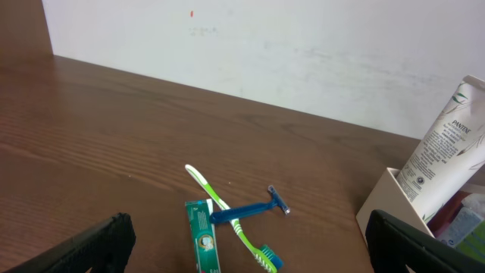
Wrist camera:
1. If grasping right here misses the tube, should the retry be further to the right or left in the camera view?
right
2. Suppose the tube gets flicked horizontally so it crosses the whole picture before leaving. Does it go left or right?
left
